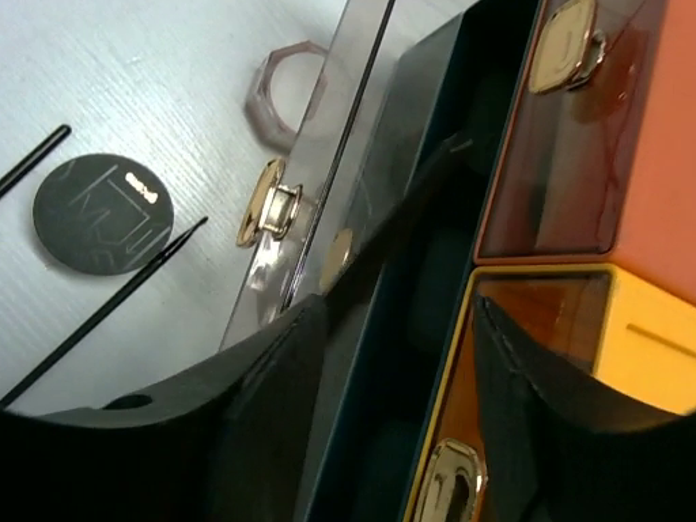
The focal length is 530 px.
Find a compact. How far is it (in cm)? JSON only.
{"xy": [103, 214], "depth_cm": 26.5}
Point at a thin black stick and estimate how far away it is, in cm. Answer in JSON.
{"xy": [170, 249], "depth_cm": 30.4}
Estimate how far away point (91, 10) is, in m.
0.29
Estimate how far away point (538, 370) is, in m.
0.09
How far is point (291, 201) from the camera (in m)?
0.22
